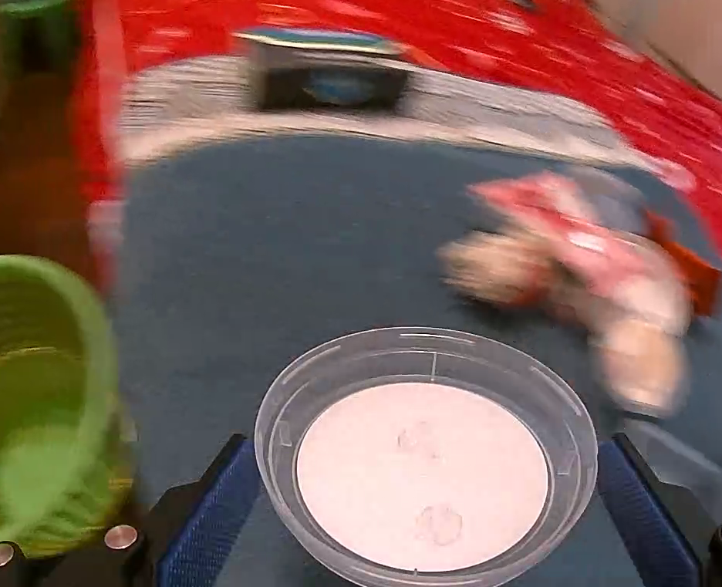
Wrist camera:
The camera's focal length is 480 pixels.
Tell me how far into the scene the spot at (405, 302) sits, measured from the camera.
28.2cm.
From the camera, how far is the spot at (670, 132)?
75.3cm.
how much further is the spot at (373, 60) than the spot at (132, 416) from the cam
17.6cm.
What distance separates the spot at (549, 163) from the camera?
47.5cm.
Is the spot at (512, 159) less than 20cm from the camera? Answer yes or no.
No.
